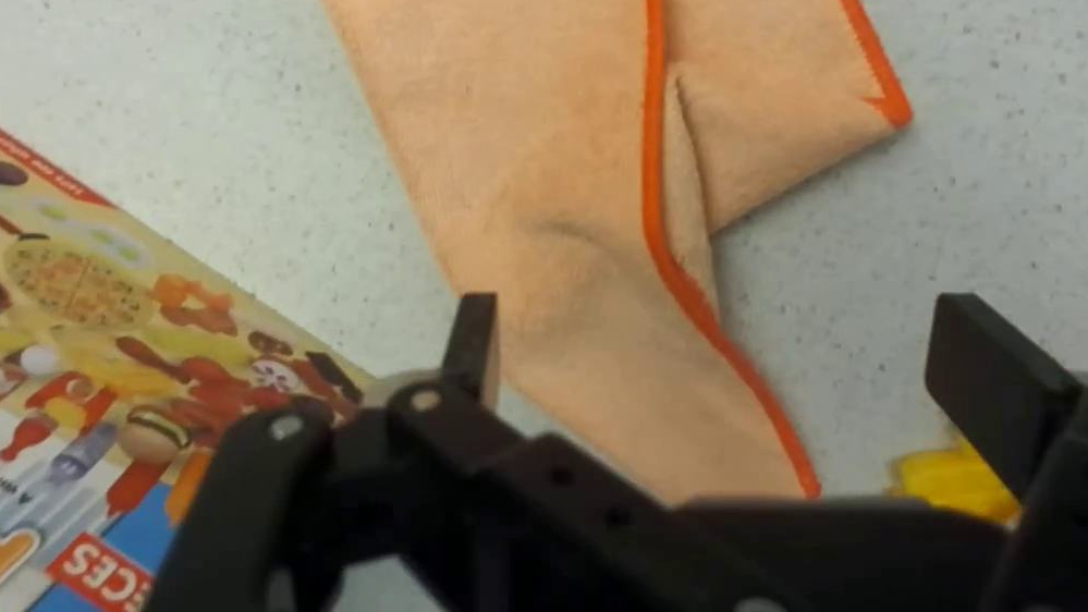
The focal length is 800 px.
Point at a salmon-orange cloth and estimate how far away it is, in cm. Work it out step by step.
Position in the image: (606, 31)
Edge pixels: (424, 230), (873, 31)
Apparent size = √((873 - 424)² + (230 - 31)²) = 491 px
Actual size ≈ 17.3 cm
Distance from the camera = focal length · actual size / apparent size = 800 · 17.3 / 491 = 28.2 cm
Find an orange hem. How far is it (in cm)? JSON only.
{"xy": [891, 103], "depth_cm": 25.5}
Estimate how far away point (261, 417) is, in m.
0.108
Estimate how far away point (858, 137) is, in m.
0.258
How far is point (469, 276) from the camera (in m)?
0.311
